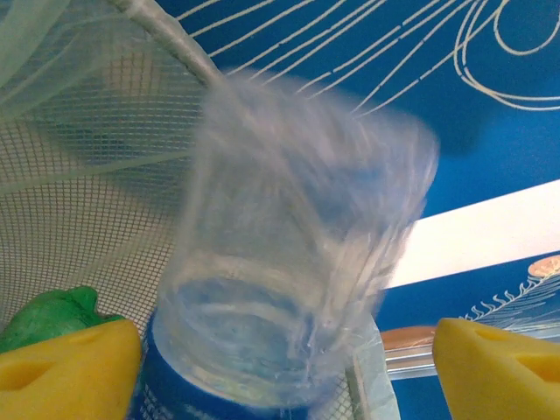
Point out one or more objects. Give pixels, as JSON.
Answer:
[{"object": "blue-labelled bottle", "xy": [294, 262]}]

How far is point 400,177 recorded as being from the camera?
254 mm

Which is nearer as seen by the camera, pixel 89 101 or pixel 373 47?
pixel 89 101

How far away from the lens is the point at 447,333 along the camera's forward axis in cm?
8.7

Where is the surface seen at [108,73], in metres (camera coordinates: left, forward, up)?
(0.062, 0.123, 0.049)

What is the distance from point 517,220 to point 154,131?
31.2 cm

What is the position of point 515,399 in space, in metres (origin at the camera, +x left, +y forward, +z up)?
(-0.043, 0.063, -0.035)

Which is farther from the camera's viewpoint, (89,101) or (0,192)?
(0,192)

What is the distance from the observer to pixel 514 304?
451 mm

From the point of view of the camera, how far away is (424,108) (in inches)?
8.41

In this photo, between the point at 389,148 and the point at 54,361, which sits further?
the point at 389,148

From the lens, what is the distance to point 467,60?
0.620ft

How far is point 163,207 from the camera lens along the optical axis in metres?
0.189

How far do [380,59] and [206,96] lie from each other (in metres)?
0.105

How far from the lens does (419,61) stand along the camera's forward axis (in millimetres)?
189

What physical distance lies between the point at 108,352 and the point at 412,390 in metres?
0.649

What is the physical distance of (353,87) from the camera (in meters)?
0.202

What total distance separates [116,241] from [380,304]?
355 millimetres
